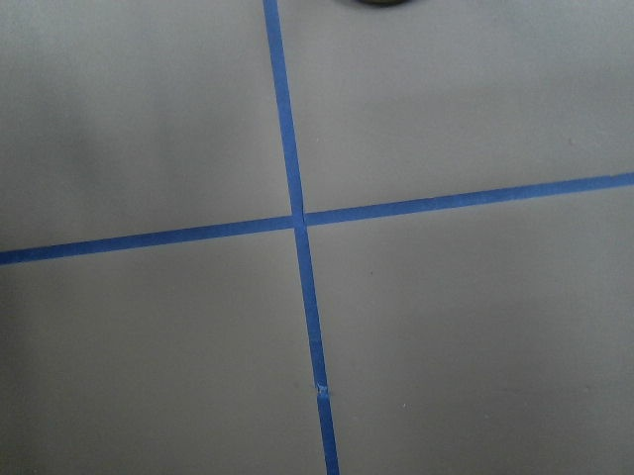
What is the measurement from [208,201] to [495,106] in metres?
0.22

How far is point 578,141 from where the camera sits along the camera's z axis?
336 mm

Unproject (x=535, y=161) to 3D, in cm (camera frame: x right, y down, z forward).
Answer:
(16.0, -5.8, 33.8)

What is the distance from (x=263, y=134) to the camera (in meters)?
0.34

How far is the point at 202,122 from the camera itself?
0.34m

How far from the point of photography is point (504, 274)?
1.135ft

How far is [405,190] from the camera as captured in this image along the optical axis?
340 millimetres

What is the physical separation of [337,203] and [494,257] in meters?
0.12

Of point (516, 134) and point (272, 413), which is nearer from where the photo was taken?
point (516, 134)

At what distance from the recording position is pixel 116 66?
331mm

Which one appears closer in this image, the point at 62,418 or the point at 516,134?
the point at 516,134

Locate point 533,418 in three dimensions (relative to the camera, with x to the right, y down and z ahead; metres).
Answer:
(0.168, 0.138, 0.357)

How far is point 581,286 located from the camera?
34.7 cm

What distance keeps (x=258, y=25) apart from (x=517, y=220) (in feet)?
0.78

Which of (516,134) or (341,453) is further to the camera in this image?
(341,453)

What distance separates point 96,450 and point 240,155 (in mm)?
257

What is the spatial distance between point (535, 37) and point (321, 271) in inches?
9.01

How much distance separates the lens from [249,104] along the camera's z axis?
334 mm

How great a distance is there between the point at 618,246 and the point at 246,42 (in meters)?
0.31

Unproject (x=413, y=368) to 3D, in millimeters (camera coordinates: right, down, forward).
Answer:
(74, 99, 354)

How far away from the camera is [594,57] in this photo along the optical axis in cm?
33.0
